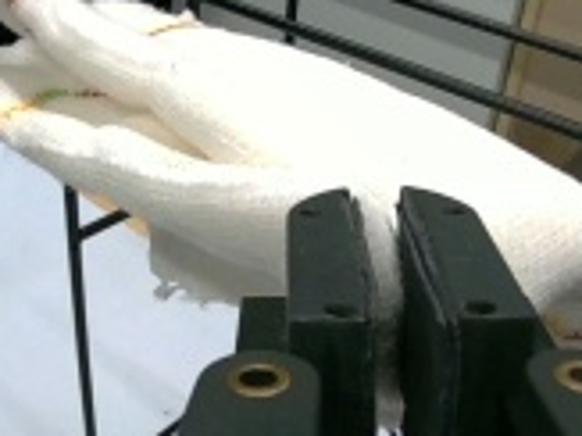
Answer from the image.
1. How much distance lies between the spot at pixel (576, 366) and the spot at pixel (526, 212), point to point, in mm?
48mm
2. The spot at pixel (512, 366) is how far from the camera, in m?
0.076m
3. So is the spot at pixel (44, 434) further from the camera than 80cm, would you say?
No
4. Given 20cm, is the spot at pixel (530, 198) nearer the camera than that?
Yes
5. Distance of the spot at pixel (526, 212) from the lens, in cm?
11.5cm
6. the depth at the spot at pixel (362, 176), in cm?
12.4cm
